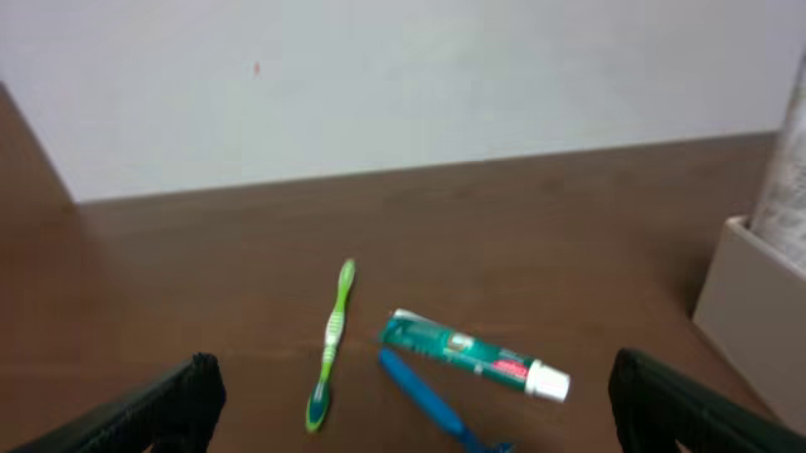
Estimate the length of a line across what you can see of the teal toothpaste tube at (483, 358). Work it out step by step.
Actual size ≈ 14.1 cm
Endpoints: (387, 323), (568, 389)
Size in the image = sqrt((568 - 387)^2 + (389 - 323)^2) = 193 px
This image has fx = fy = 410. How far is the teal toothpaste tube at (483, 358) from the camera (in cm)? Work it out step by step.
Depth = focal length * actual size / size in the image = 410 * 14.1 / 193 = 30.0 cm
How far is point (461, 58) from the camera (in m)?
0.529
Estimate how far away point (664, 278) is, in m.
0.353
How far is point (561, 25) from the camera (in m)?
0.509
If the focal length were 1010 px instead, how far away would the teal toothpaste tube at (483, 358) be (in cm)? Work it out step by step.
Depth = focal length * actual size / size in the image = 1010 * 14.1 / 193 = 73.8 cm
